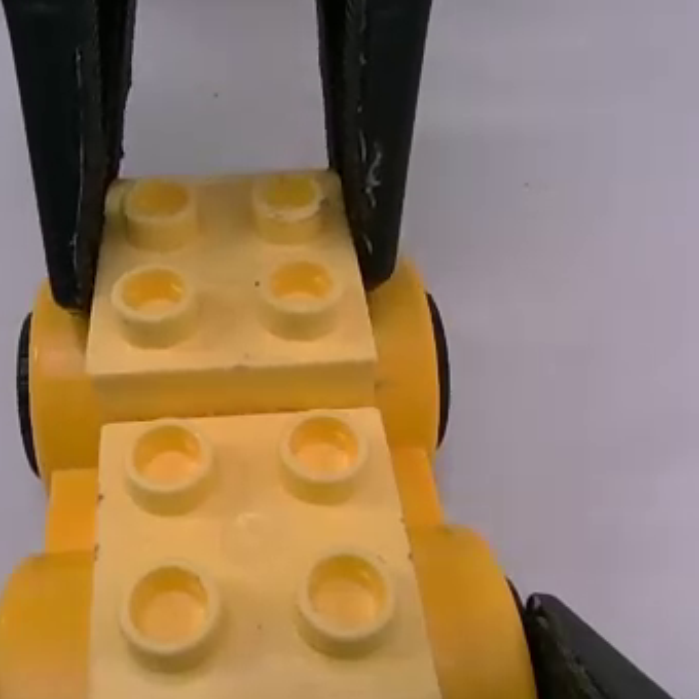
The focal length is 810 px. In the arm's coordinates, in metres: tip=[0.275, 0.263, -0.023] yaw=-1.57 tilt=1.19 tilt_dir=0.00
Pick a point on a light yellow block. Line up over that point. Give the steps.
Light yellow block: at (266, 697)
Spot straight below the gripper: (267, 648)
Error right in the picture ~ 0.000 m
Error up in the picture ~ -0.011 m
Picture right, in the arm's axes = (cos(yaw), sin(yaw)) = (cos(-1.57), sin(-1.57)) = (0.001, -1.000)
Picture up, in the arm's axes = (-sin(yaw), cos(yaw)) = (1.000, 0.001)
Move = error right * picture right + error up * picture up = 0.000 * (0.001, -1.000) + (-0.011) * (1.000, 0.001) = (-0.011, 0.000) m
Goal = tip + move = (0.275, 0.263) + (-0.011, 0.000) = (0.264, 0.263) m
Length of the move = sqrt((-0.011)**2 + 0.000**2) = 0.011 m
Lined up already (within 0.02 m)? 0.011 < 0.02, so yes
